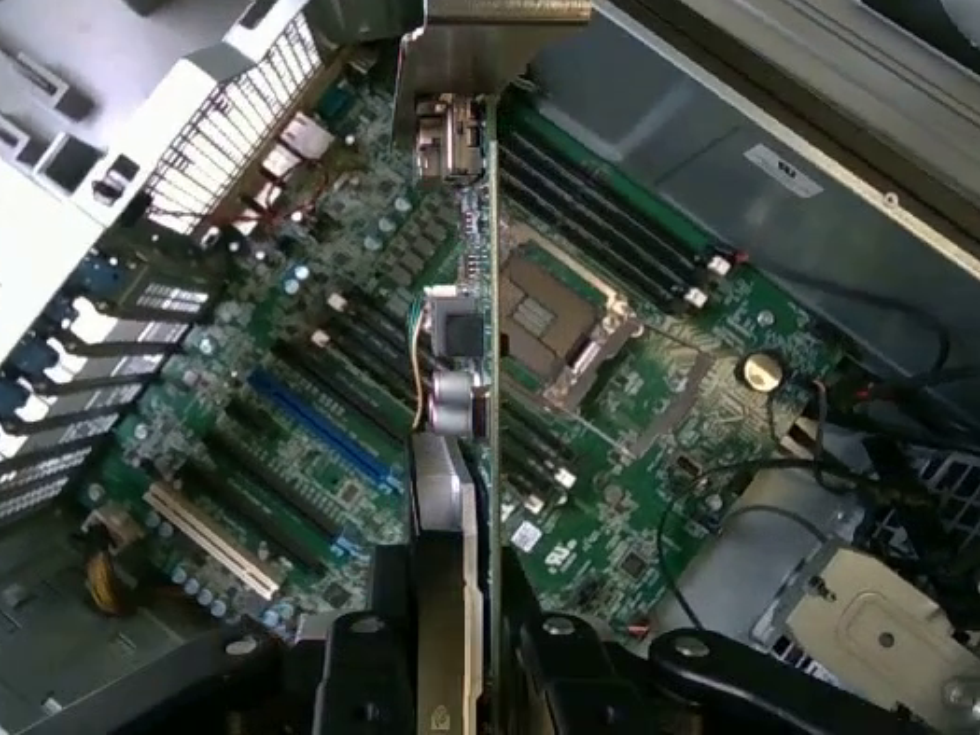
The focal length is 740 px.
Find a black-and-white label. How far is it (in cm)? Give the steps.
Position in the image: (760, 155)
Edges: (750, 148), (815, 195)
Apparent span = √((815 - 750)² + (195 - 148)²) = 80 px
Actual span ≈ 3.1 cm
Depth = focal length × actual span / apparent span = 740 × 3.1 / 80 = 28.7 cm
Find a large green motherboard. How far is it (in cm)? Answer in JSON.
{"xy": [275, 426], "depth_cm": 39.8}
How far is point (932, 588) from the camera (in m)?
0.306
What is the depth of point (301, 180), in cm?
39.7
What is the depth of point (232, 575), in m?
0.394
